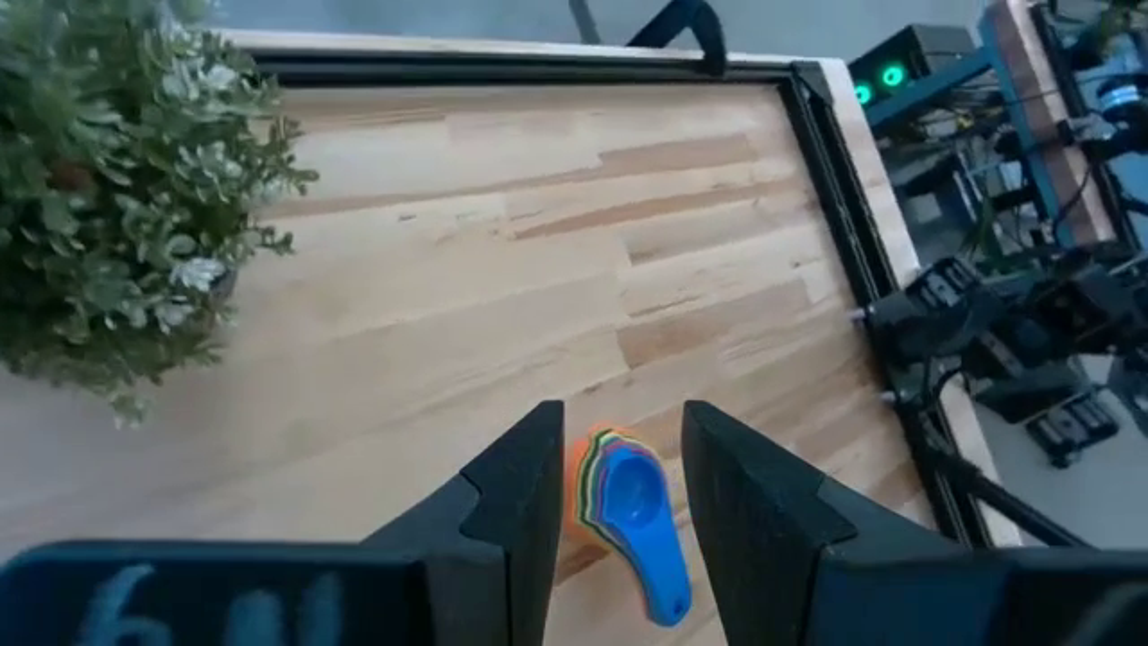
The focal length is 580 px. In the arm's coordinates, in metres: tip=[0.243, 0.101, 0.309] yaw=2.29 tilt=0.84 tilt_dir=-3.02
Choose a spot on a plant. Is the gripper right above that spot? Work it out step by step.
Plant: at (140, 169)
Spot straight below the gripper: (330, 488)
Gap right in the picture ≈ -0.103 m
Gap up in the picture ≈ 0.092 m
Picture right, in the arm's axes = (cos(yaw), sin(yaw)) = (cos(2.29), sin(2.29)) = (-0.659, 0.752)
Picture up, in the arm's axes = (-sin(yaw), cos(yaw)) = (-0.752, -0.659)
Move = gap right · picture right + gap up · picture up = -0.103 · (-0.659, 0.752) + 0.092 · (-0.752, -0.659) = (-0.001, -0.138) m
Target = tip + move = (0.243, 0.101) + (-0.001, -0.138) = (0.242, -0.037) m
Length of the move = √((-0.001)² + (-0.138)²) = 0.138 m
Lined up (within 0.02 m)? 0.138 ≥ 0.02, so no
